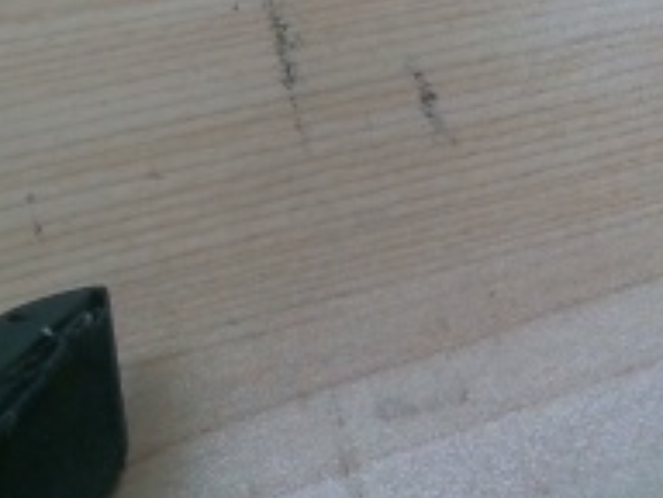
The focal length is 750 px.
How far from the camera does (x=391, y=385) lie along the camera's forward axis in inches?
3.92

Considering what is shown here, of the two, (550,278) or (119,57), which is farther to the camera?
(119,57)

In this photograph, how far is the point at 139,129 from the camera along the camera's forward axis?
12.4 cm

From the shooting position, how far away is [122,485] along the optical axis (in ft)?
0.317

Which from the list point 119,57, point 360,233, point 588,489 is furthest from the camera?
point 119,57

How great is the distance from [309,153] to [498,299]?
3.8cm

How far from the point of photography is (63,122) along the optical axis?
12.6 centimetres

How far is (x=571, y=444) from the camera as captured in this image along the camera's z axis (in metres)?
0.094

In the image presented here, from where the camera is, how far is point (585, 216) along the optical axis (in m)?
0.109

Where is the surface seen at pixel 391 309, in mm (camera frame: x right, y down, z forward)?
(9, 9, 105)

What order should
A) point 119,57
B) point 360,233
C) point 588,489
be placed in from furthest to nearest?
point 119,57 → point 360,233 → point 588,489

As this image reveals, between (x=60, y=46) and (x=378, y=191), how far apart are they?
6.3 centimetres

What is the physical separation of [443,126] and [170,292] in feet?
0.162

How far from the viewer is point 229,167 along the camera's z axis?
0.119m

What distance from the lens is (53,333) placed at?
2.99 inches

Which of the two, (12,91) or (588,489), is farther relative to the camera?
(12,91)

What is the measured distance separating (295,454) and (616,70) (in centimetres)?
8.1

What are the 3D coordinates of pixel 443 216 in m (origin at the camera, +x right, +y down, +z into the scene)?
(0.017, -0.005, 0.111)

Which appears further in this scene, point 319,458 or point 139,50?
point 139,50

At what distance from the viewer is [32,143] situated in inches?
4.89

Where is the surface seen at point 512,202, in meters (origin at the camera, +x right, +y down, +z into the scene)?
(0.027, -0.007, 0.112)

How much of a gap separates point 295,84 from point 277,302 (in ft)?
0.129

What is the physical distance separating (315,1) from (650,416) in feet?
0.291
